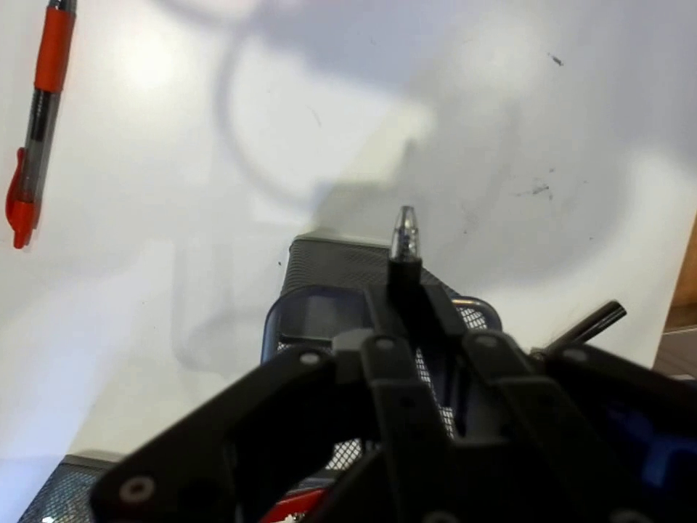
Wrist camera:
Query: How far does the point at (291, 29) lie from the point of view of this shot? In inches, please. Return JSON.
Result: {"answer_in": 10.6}
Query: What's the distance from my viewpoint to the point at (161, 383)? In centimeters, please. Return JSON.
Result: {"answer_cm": 33.1}
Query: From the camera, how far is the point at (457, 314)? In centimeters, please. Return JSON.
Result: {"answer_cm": 14.9}
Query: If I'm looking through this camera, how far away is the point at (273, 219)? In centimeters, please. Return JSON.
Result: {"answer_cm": 30.3}
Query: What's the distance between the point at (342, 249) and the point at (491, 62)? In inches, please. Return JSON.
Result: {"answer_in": 5.0}
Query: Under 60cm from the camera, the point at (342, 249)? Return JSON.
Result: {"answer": true}
